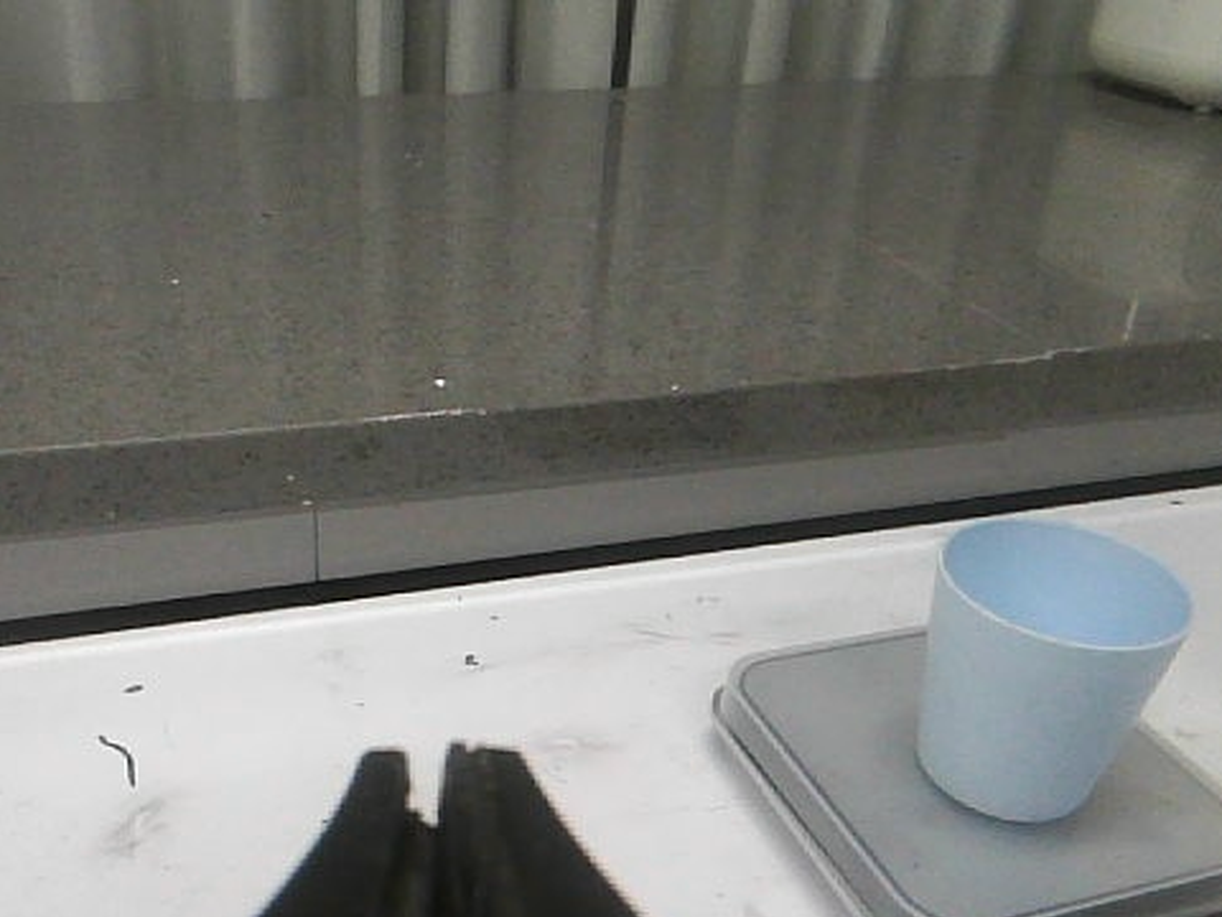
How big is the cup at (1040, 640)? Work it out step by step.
Actual size ≈ 10.1 cm
Opposite edges: (960, 801), (1094, 533)
Size in pixels = sqrt((1094 - 960)^2 + (801 - 533)^2) = 300 px
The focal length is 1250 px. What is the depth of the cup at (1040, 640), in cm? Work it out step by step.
Distance = focal length * actual size / size in pixels = 1250 * 10.1 / 300 = 42.1 cm
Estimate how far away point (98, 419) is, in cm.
53.7
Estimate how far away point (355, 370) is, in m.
0.587
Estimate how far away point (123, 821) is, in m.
0.466
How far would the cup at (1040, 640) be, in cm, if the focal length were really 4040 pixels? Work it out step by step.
Distance = focal length * actual size / size in pixels = 4040 * 10.1 / 300 = 136.0 cm
